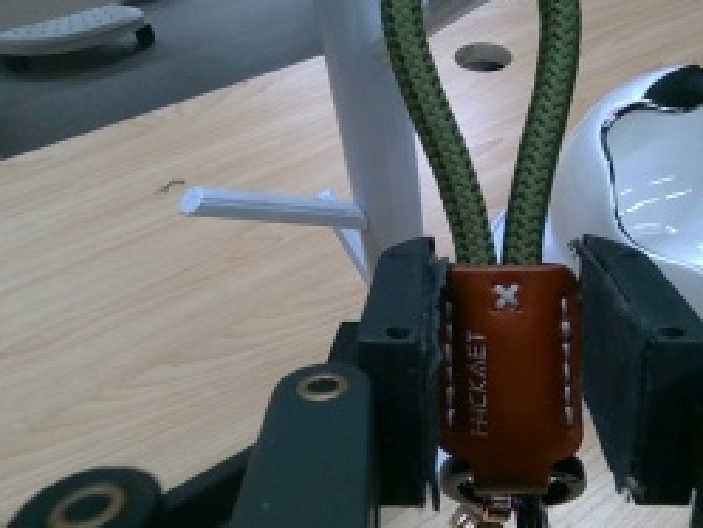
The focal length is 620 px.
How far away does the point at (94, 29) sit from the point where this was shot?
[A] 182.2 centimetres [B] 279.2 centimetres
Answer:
A
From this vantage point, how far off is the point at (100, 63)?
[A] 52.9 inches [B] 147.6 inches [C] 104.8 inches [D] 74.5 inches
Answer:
D
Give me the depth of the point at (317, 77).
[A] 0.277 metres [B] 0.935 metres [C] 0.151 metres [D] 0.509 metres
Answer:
D
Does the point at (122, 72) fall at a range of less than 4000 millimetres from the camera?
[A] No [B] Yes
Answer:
B
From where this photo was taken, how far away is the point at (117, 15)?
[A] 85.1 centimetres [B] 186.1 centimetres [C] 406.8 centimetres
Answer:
B
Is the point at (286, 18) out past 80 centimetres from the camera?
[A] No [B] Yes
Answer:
B
